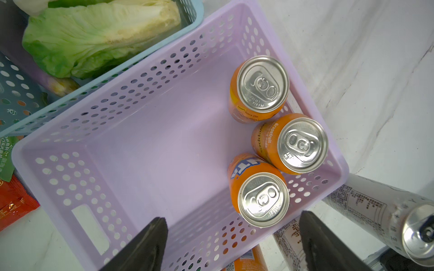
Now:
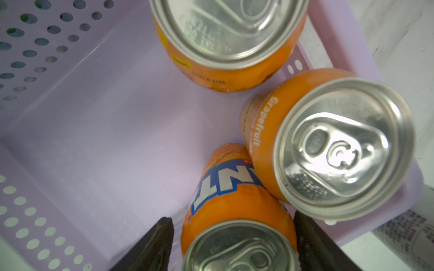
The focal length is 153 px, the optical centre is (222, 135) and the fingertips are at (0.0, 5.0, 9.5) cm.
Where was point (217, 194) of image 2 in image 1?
[251, 165]
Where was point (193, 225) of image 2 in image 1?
[240, 178]
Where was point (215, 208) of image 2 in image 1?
[249, 169]
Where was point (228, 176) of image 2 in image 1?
[251, 160]
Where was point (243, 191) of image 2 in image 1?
[262, 164]
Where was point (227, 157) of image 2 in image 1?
[248, 156]
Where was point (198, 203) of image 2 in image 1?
[241, 171]
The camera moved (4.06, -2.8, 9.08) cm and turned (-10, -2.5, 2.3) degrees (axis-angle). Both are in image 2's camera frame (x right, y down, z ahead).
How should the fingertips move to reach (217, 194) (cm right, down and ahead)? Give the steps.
In image 1: (251, 165)
Lens distortion: small
With the camera's turn undone = (251, 165) rotated by (10, 2.5, -2.3) degrees = (258, 137)
Disparity in y = 137 - 194 = -57 px
Pixels from centre = 137 - 135 = 2 px
Depth = (focal length * move down - pixels from centre * move ahead) / disparity = (153 * (-2.8) - 2 * 9.08) / (-57) = (-428.4 - 18.16) / (-57) = -446.56 / (-57) = 7.8 cm
Right of the camera ~ -0.3 cm
Down from the camera ~ 2.8 cm
Offset = (right, down, depth) - fingertips = (-0.3, 2.8, 7.8) - (0.0, 5.0, 9.5) = (-0.3, -2.2, -1.7) cm
Would closing now pinch that exact spot? no
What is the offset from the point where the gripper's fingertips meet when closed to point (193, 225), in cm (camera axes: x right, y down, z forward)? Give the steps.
In image 1: (240, 178)
Lens distortion: small
With the camera's turn undone = (240, 178) rotated by (10, 2.5, -2.3) degrees = (247, 150)
Disparity in y = 150 - 225 = -75 px
Pixels from centre = 150 - 135 = 15 px
Depth = (focal length * move down - pixels from centre * move ahead) / disparity = (153 * (-2.8) - 15 * 9.08) / (-75) = (-428.4 - 136.2) / (-75) = -564.6 / (-75) = 7.5 cm
Right of the camera ~ -1.5 cm
Down from the camera ~ 4.1 cm
Offset = (right, down, depth) - fingertips = (-1.5, 4.1, 7.5) - (0.0, 5.0, 9.5) = (-1.5, -0.9, -2.0) cm
Would closing now pinch that exact spot? maybe
